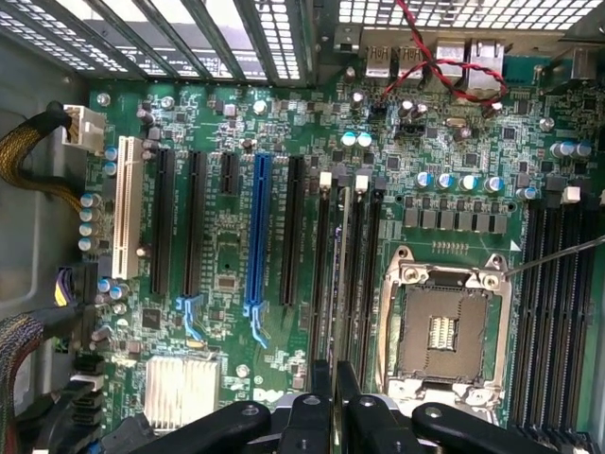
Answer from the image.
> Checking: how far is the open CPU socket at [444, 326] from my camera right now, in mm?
~226 millimetres.
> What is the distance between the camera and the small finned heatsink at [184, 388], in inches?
~9.1 inches.
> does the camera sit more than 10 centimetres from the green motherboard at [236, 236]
Yes.
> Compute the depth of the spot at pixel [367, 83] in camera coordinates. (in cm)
~22.4 centimetres.
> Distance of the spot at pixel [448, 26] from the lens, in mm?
~183 millimetres.
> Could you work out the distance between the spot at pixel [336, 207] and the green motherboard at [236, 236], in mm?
~65 millimetres.
